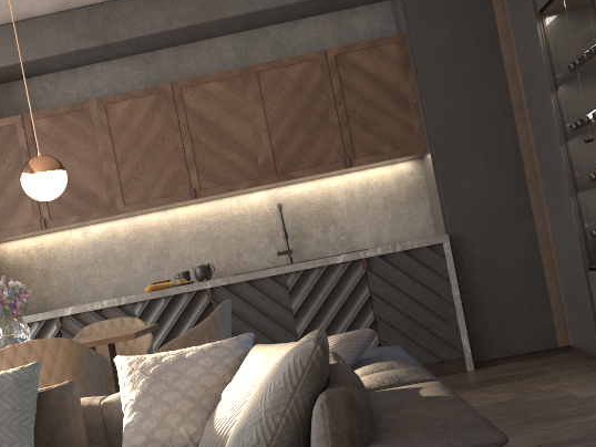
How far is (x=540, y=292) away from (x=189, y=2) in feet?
10.4

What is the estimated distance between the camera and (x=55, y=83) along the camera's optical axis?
7478 millimetres

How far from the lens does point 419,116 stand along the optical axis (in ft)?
23.3

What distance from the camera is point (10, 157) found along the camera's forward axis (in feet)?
23.3

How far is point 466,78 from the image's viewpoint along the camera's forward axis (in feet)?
22.8

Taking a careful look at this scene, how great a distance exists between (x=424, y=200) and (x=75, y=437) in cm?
455

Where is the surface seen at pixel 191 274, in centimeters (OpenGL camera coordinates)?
(-81, -39, -741)

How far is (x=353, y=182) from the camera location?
24.4ft

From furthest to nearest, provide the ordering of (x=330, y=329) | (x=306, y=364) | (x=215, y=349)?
(x=330, y=329), (x=215, y=349), (x=306, y=364)

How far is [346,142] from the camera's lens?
23.3ft

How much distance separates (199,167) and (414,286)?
1752mm

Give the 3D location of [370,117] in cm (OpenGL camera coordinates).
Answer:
(51, 75, -711)

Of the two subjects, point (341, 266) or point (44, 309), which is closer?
point (341, 266)

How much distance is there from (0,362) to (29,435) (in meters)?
1.04

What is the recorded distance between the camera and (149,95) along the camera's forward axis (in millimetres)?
7124

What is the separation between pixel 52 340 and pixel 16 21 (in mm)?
3610

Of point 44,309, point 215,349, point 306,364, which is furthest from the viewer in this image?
point 44,309

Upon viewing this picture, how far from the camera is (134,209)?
7084 millimetres

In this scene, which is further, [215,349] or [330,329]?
[330,329]

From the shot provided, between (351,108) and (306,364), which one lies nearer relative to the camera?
(306,364)

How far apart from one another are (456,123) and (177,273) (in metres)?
2.26

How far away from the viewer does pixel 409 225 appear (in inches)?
292

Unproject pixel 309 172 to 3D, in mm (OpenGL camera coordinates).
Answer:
(79, 366, -7088)
